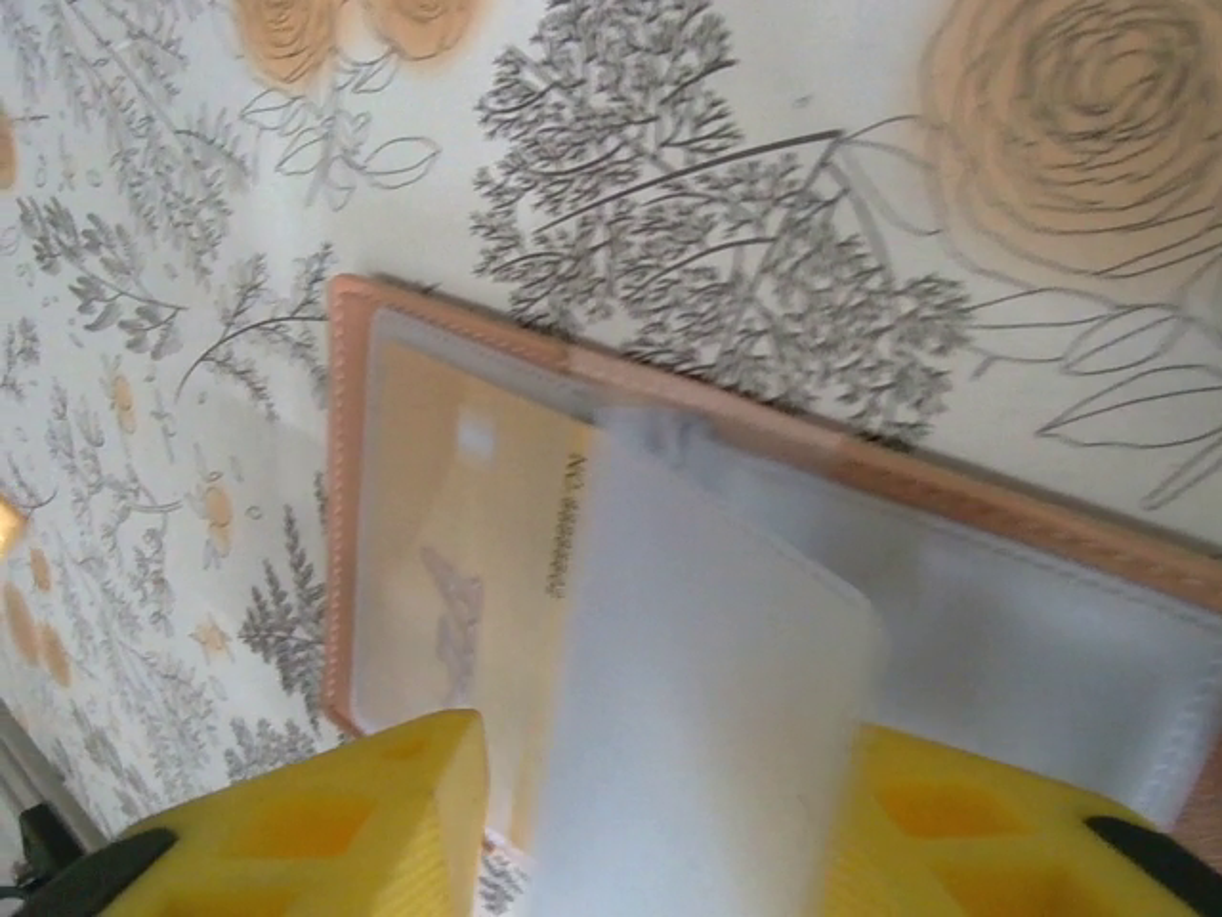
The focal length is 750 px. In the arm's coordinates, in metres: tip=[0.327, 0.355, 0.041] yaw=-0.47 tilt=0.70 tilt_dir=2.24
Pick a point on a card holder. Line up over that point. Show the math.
Card holder: pixel (1054, 631)
Where the gripper would land: (687, 696)
Offset right in the picture ≈ 0.043 m
Offset up in the picture ≈ 0.015 m
Picture right, in the arm's axes = (cos(yaw), sin(yaw)) = (cos(-0.47), sin(-0.47)) = (0.892, -0.453)
Picture up, in the arm's axes = (-sin(yaw), cos(yaw)) = (0.453, 0.892)
Move = offset right × picture right + offset up × picture up = 0.043 × (0.892, -0.453) + 0.015 × (0.453, 0.892) = (0.045, -0.006) m
Goal = tip + move = (0.327, 0.355) + (0.045, -0.006) = (0.372, 0.349) m
Length of the move = √(0.045² + (-0.006)²) = 0.045 m
Lined up before moving (within 0.02 m)? 0.045 ≥ 0.02, so no
